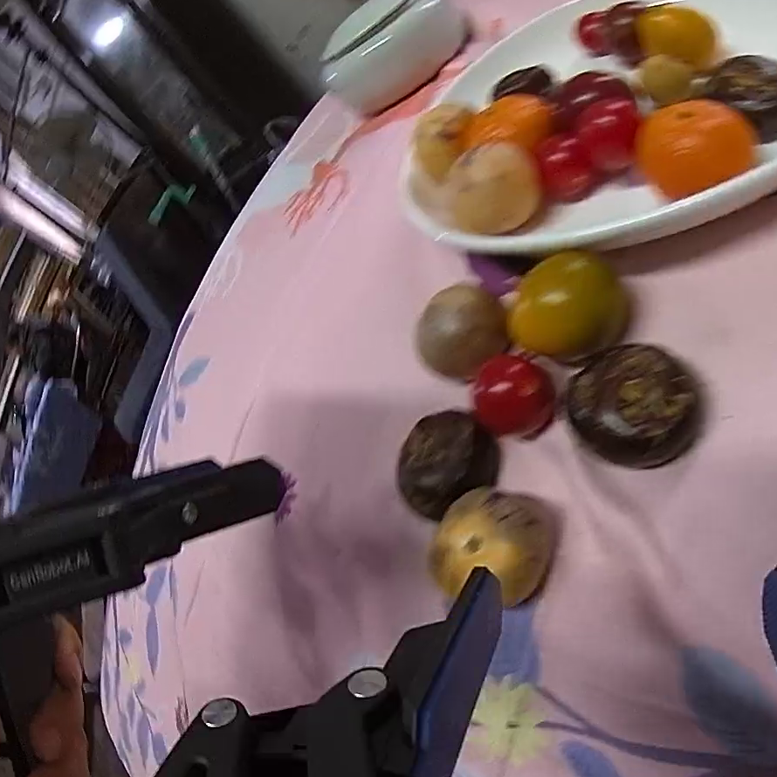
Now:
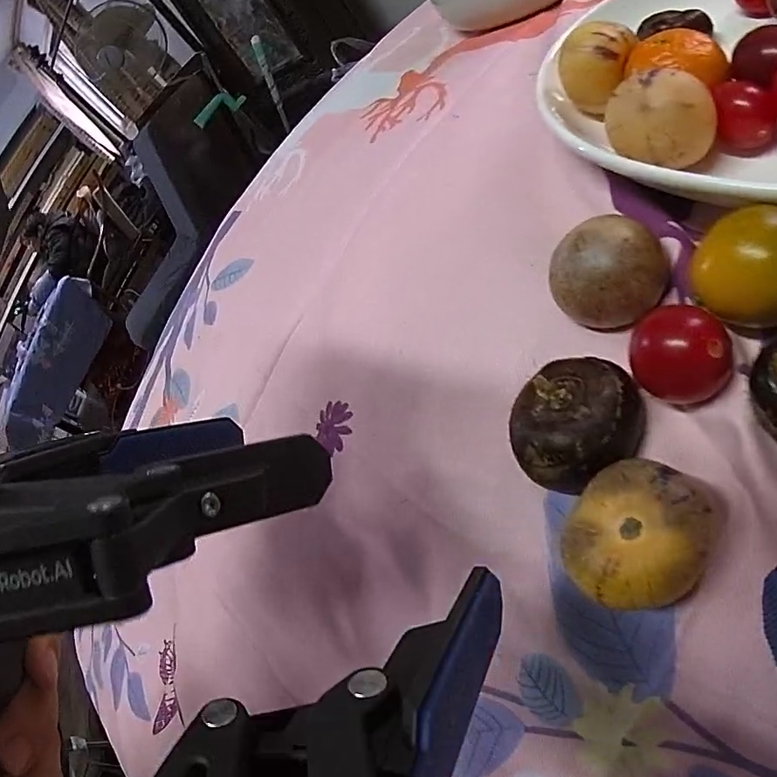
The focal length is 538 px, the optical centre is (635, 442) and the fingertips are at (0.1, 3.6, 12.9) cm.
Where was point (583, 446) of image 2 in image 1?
[443, 484]
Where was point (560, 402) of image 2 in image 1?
[427, 449]
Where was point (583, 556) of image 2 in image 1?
[440, 572]
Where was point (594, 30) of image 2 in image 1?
[436, 116]
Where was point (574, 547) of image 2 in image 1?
[436, 566]
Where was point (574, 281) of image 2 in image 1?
[428, 348]
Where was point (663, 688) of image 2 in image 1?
[530, 675]
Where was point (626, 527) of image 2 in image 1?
[470, 544]
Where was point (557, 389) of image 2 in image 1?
[427, 439]
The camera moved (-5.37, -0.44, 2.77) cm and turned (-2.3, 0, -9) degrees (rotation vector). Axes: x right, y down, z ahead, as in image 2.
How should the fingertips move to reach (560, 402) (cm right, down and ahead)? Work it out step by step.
In image 1: (427, 449)
Lens distortion: too large to triangulate
Depth ≈ 16.2 cm
Right of the camera = (x − centre x) × depth ÷ focal length = (560 − 635) × 16.2 ÷ 538 = -2.3 cm
Down from the camera = (y − centre y) × depth ÷ focal length = (402 − 442) × 16.2 ÷ 538 = -1.2 cm
From the fingertips = (right, down, depth) − fingertips = (-2.3, -1.2, 16.2) − (0.1, 3.6, 12.9) = (-2.4, -4.8, 3.3) cm
Would the fingertips close on that exact spot? no
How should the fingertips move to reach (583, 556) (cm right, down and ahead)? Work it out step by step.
In image 1: (440, 572)
Lens distortion: too large to triangulate
Depth ≈ 13.2 cm
Right of the camera = (x − centre x) × depth ÷ focal length = (583 − 635) × 13.2 ÷ 538 = -1.3 cm
Down from the camera = (y − centre y) × depth ÷ focal length = (556 − 442) × 13.2 ÷ 538 = 2.8 cm
From the fingertips = (right, down, depth) − fingertips = (-1.3, 2.8, 13.2) − (0.1, 3.6, 12.9) = (-1.4, -0.8, 0.3) cm
Would the fingertips close on that exact spot? yes
